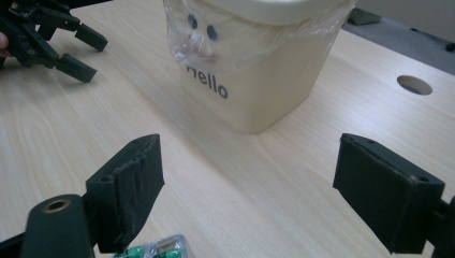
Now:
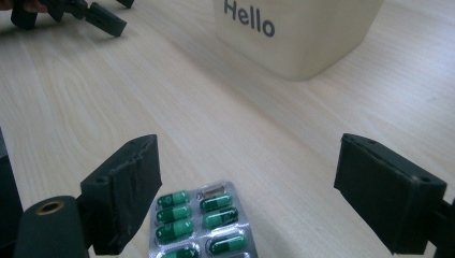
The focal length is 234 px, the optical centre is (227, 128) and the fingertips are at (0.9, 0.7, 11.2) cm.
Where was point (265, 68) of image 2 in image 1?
[222, 121]
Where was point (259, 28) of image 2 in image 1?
[215, 89]
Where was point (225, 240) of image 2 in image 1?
out of view
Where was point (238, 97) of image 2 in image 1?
[196, 150]
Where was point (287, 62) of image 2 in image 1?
[239, 120]
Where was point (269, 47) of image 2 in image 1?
[225, 106]
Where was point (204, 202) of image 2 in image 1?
[156, 257]
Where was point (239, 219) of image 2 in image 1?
out of view
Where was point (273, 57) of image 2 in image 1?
[228, 114]
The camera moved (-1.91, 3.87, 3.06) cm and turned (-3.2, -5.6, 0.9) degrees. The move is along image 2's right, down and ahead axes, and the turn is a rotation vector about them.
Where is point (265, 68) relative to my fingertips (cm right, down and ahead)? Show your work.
Same point in image 1: (222, 121)
Lens distortion: small
Corrected for the turn = (222, 121) rotated by (3.2, 5.6, -0.9) degrees = (245, 108)
Parallax in y = 108 − 68 = 40 px
Pixels from centre = 108 − 128 = -20 px
Depth = (focal length × move down − pixels from centre × move ahead) ÷ parallax = (234 × 3.87 − (-20) × 3.06) ÷ 40 = (905.58 − (-61.2)) ÷ 40 = 966.78 ÷ 40 = 24.2 cm
Right of the camera = (x − centre x) × depth ÷ focal length = (265 − 227) × 24.2 ÷ 234 = 3.9 cm
Down from the camera = (y − centre y) × depth ÷ focal length = (68 − 128) × 24.2 ÷ 234 = -6.2 cm
Offset = (right, down, depth) − fingertips = (3.9, -6.2, 24.2) − (0.9, 0.7, 11.2) = (3.0, -6.9, 13.0) cm
Between the fingers? no
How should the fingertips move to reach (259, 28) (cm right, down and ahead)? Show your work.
Same point in image 1: (215, 89)
Lens distortion: small
Corrected for the turn = (215, 89) rotated by (3.2, 5.6, -0.9) degrees = (237, 75)
Parallax in y = 75 − 28 = 47 px
Pixels from centre = 75 − 128 = -53 px
Depth = (focal length × move down − pixels from centre × move ahead) ÷ parallax = (234 × 3.87 − (-53) × 3.06) ÷ 47 = (905.58 − (-162.18)) ÷ 47 = 1067.76 ÷ 47 = 22.7 cm
Right of the camera = (x − centre x) × depth ÷ focal length = (259 − 227) × 22.7 ÷ 234 = 3.1 cm
Down from the camera = (y − centre y) × depth ÷ focal length = (28 − 128) × 22.7 ÷ 234 = -9.7 cm
Offset = (right, down, depth) − fingertips = (3.1, -9.7, 22.7) − (0.9, 0.7, 11.2) = (2.2, -10.4, 11.5) cm
Between the fingers? no
